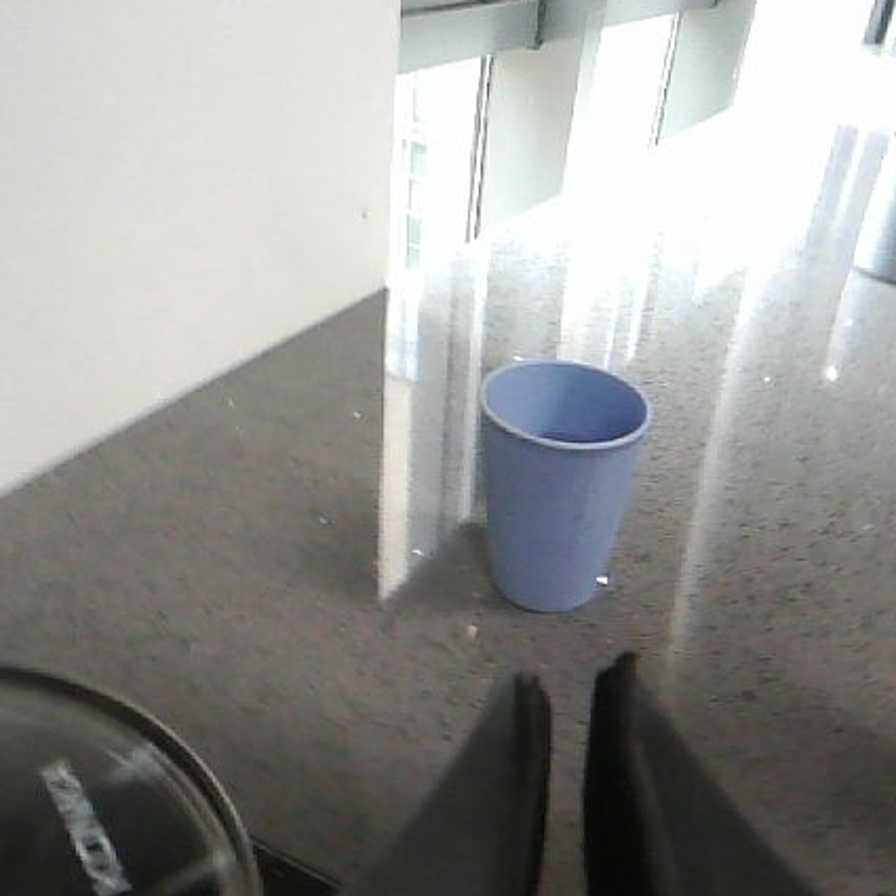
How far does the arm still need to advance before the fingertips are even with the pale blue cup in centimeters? 39.6 centimetres
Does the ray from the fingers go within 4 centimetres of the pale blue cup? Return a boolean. false
